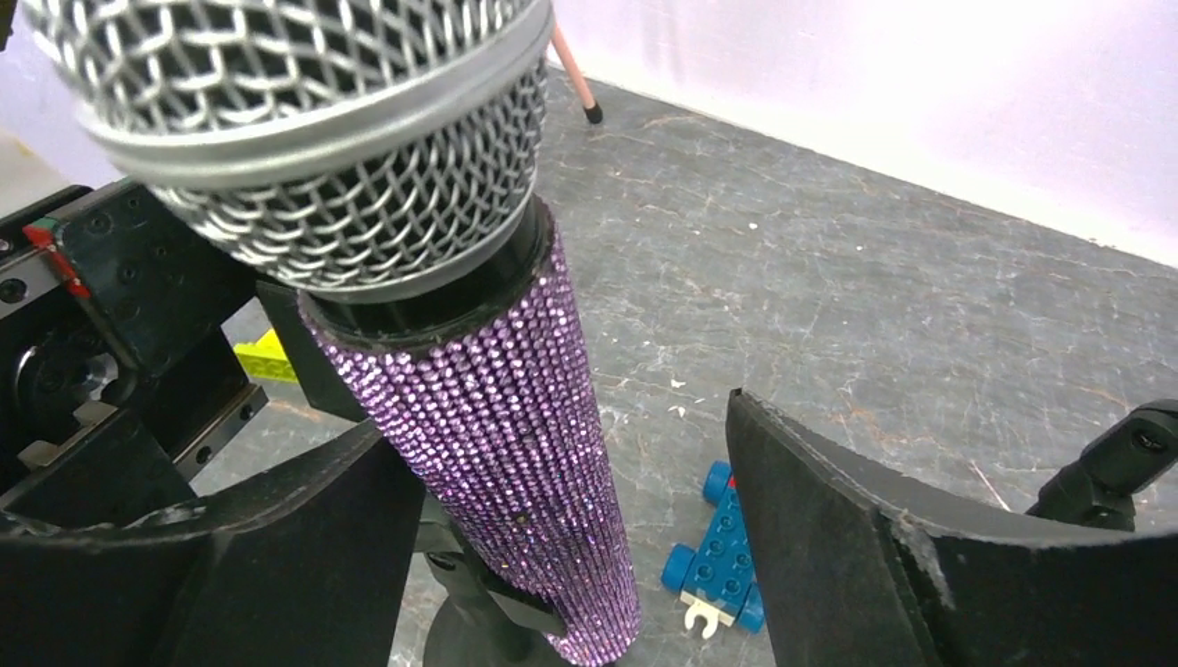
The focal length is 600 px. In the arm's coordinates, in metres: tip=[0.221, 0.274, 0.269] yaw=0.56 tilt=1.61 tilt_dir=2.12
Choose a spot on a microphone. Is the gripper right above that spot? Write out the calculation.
Microphone: at (325, 124)
Going straight down, the gripper lands at: (609, 663)
Offset right in the image ≈ -0.017 m
Offset up in the image ≈ -0.037 m, ignoring height (the point only appears above the landing spot because of the viewpoint)
Image right, in the arm's axes = (cos(yaw), sin(yaw)) = (cos(0.56), sin(0.56)) = (0.847, 0.531)
Image up, in the arm's axes = (-sin(yaw), cos(yaw)) = (-0.531, 0.847)
Move = offset right × image right + offset up × image up = -0.017 × (0.847, 0.531) + (-0.037) × (-0.531, 0.847) = (0.005, -0.040) m
Goal = tip + move = (0.221, 0.274) + (0.005, -0.040) = (0.226, 0.234) m
Distance to move = √(0.005² + (-0.040)²) = 0.040 m
Lined up (within 0.02 m)? 0.040 ≥ 0.02, so no
